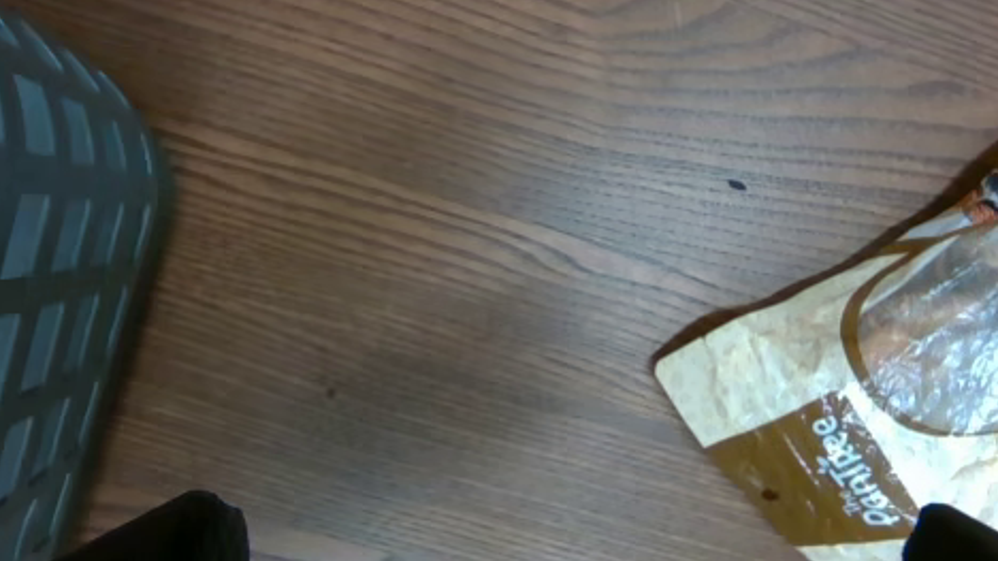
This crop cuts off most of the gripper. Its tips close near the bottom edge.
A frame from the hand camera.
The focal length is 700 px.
the move, not forward, that aims the claw at the grey basket @ (24,167) (m)? left 0.143, up 0.022
how far ahead along the gripper direction is the grey basket @ (24,167)
Use m. 0.105
